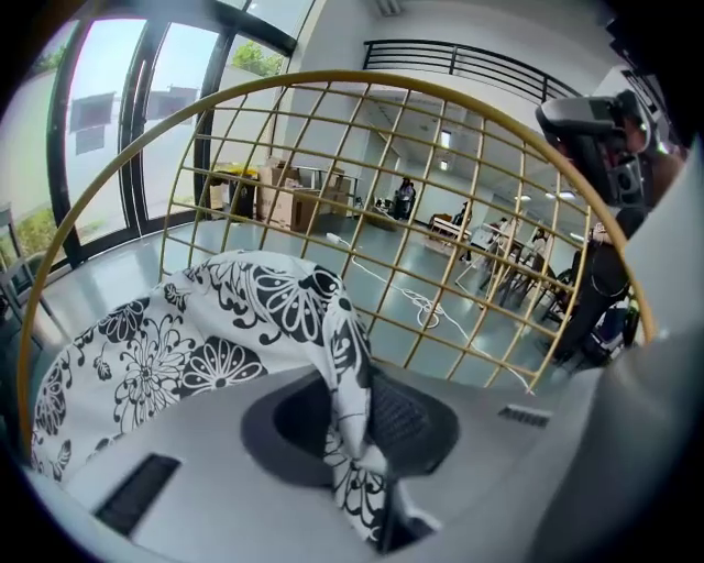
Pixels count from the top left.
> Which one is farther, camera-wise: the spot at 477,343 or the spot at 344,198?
the spot at 344,198
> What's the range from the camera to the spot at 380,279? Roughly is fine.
129 cm
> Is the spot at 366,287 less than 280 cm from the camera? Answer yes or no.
yes
